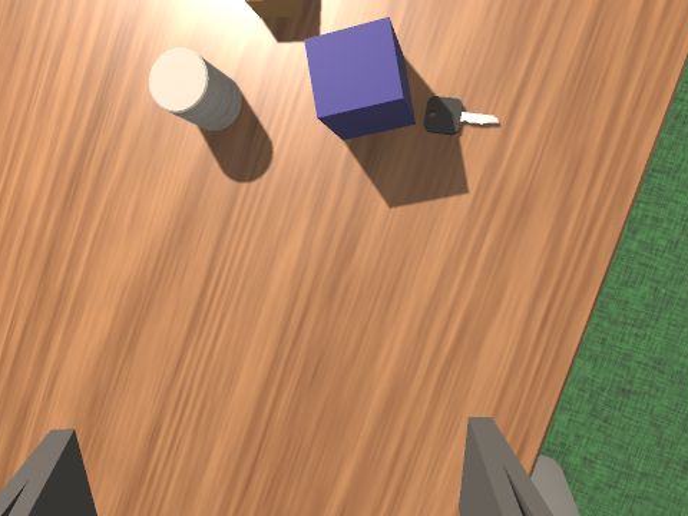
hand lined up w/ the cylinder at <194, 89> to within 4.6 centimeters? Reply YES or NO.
NO
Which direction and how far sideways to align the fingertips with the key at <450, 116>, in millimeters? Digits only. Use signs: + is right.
+84
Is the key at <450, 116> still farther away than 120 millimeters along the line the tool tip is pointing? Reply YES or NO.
YES
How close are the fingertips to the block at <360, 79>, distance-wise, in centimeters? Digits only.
25.9
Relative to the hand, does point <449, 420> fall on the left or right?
right
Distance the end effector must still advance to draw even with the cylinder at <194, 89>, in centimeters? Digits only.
29.1
